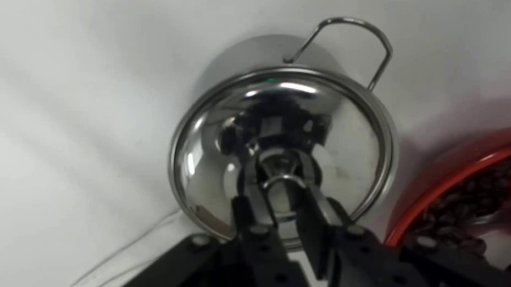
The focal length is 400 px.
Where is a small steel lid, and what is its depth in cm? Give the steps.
Position in the image: (298, 100)
Edge pixels: (169, 165), (395, 129)
Size in pixels = sqrt((395 - 169)**2 + (165 - 129)**2) = 229 px
Actual size ~ 10.5 cm
Depth = focal length * actual size / size in pixels = 400 * 10.5 / 229 = 18.3 cm
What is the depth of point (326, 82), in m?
0.174
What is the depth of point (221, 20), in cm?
20.6
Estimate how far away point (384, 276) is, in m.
0.100
